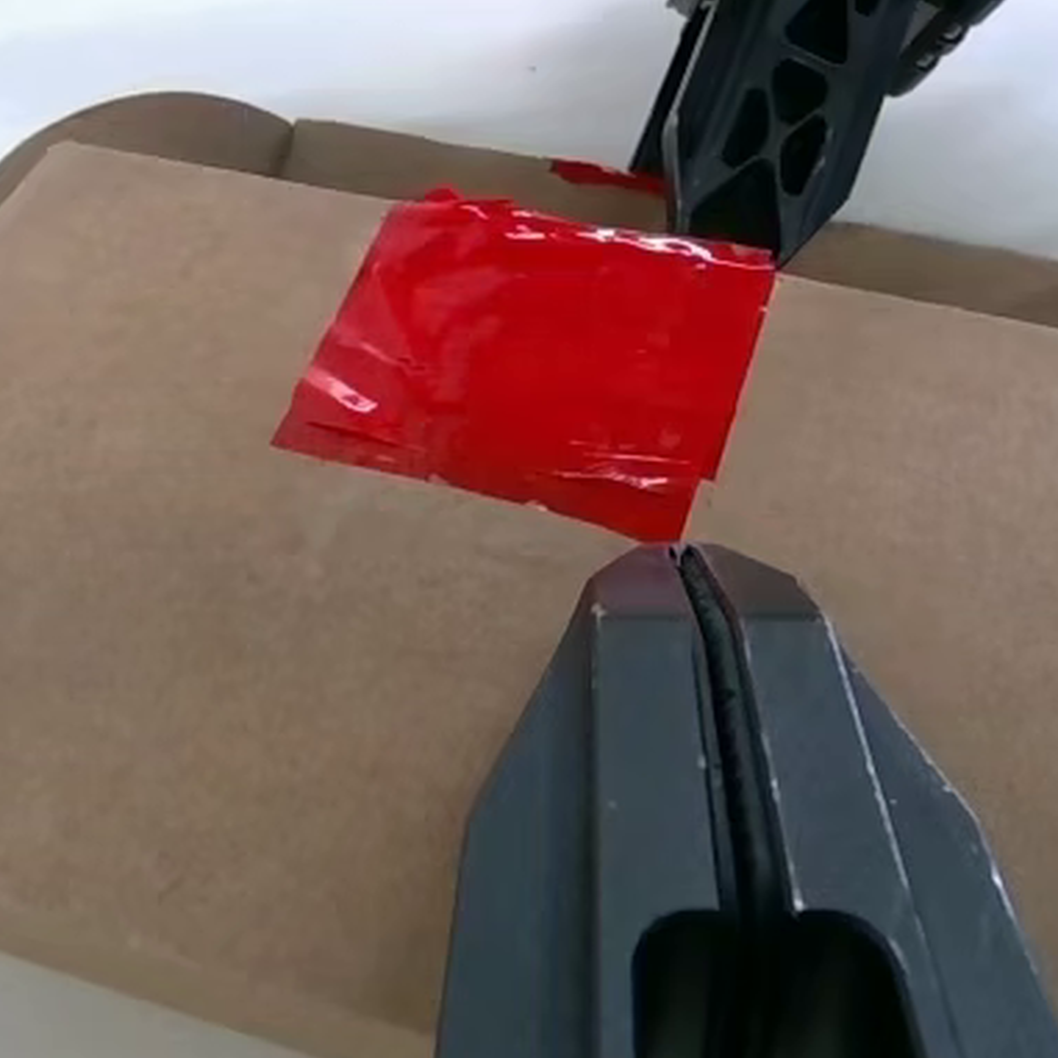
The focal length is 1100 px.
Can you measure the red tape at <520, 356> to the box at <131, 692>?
5.2 centimeters
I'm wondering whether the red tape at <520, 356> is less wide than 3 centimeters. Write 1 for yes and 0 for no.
0
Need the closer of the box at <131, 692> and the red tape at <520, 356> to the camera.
the box
